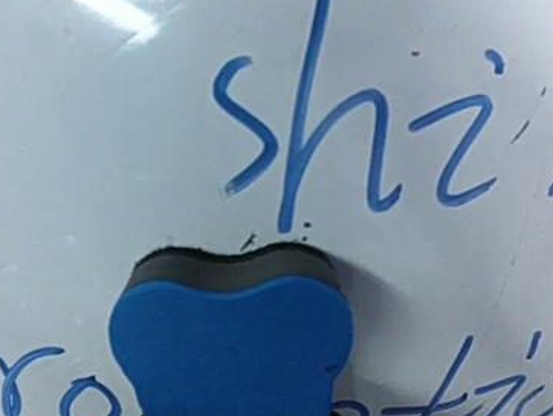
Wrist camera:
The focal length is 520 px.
[INFO] depth of the blue eraser at (229, 366): 8 cm
[INFO] depth of the spot at (150, 133): 9 cm
[INFO] depth of the spot at (520, 46): 9 cm
[INFO] depth of the spot at (81, 277): 9 cm
